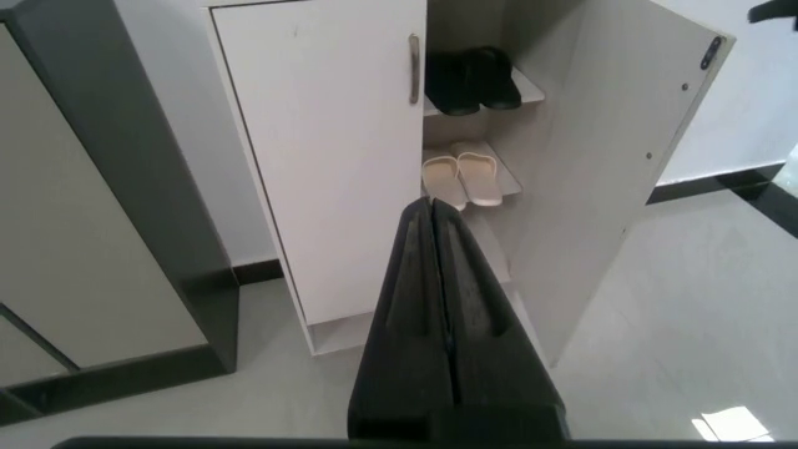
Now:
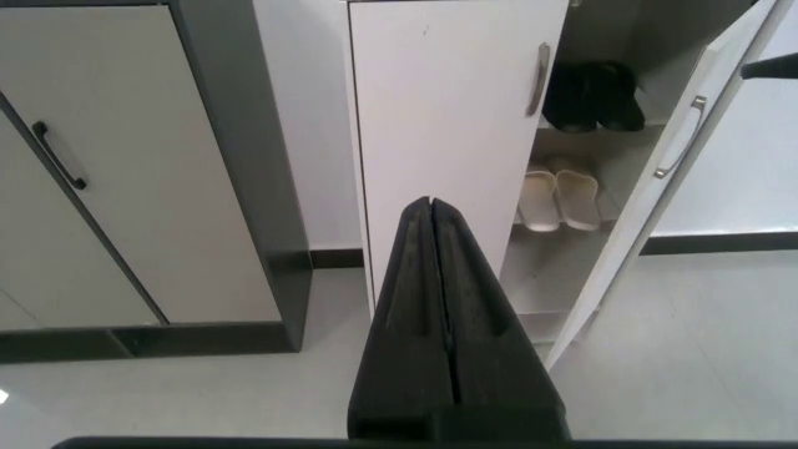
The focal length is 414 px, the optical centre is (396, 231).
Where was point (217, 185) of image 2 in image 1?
[105, 212]
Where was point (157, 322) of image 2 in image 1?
[65, 370]
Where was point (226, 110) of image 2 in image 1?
[101, 132]
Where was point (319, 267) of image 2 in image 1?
[246, 283]
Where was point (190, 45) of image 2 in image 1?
[40, 65]
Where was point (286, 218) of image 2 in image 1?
[197, 238]
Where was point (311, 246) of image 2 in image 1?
[233, 262]
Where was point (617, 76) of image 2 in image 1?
[495, 60]
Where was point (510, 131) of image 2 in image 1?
[398, 121]
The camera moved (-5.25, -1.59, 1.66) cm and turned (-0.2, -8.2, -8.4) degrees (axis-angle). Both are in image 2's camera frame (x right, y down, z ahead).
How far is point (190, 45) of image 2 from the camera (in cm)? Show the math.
In image 1: (40, 65)
Lens distortion: small
Corrected for the turn = (40, 65) rotated by (0.2, 8.2, 8.4) degrees = (156, 38)
Shift in x = 156 − 190 = -34 px
Pixels from centre = 156 − 396 = -240 px
Depth = (focal length × move right − pixels from centre × move ahead) ÷ shift = (414 × (-5.25) − (-240) × 1.66) ÷ (-34) = (-2173.5 − (-398.4)) ÷ (-34) = -1775.1 ÷ (-34) = 52.2 cm
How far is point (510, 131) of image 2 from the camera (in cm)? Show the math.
In image 1: (398, 121)
Lens distortion: small
Corrected for the turn = (398, 121) rotated by (0.2, 8.2, 8.4) degrees = (474, 124)
Shift in x = 474 − 510 = -36 px
Pixels from centre = 474 − 396 = 78 px
Depth = (focal length × move right − pixels from centre × move ahead) ÷ shift = (414 × (-5.25) − 78 × 1.66) ÷ (-36) = (-2173.5 − 129.48) ÷ (-36) = -2302.98 ÷ (-36) = 64.0 cm
